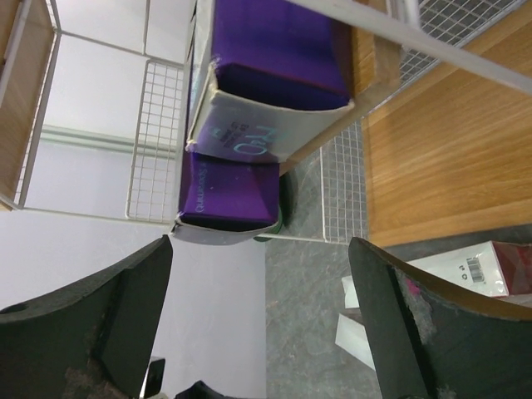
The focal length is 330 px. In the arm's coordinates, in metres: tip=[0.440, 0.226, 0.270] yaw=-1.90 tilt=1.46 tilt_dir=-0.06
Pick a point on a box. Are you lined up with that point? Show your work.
Box: pixel (228, 204)
Going straight down, the gripper lands at: (260, 245)
Offset right in the image ≈ 0.027 m, after correcting for the viewing angle (in raw pixels, the point is left of the landing spot)
Offset up in the image ≈ 0.006 m
Image right, in the arm's axes = (cos(yaw), sin(yaw)) = (cos(-1.90), sin(-1.90)) = (-0.323, -0.946)
Image up, in the arm's axes = (-sin(yaw), cos(yaw)) = (0.946, -0.323)
Move = offset right × image right + offset up × image up = 0.027 × (-0.323, -0.946) + 0.006 × (0.946, -0.323) = (-0.003, -0.027) m
Target = tip + move = (0.440, 0.226) + (-0.003, -0.027) = (0.437, 0.199) m
Length of the move = √((-0.003)² + (-0.027)²) = 0.027 m
Lined up (within 0.02 m)? 0.027 ≥ 0.02, so no
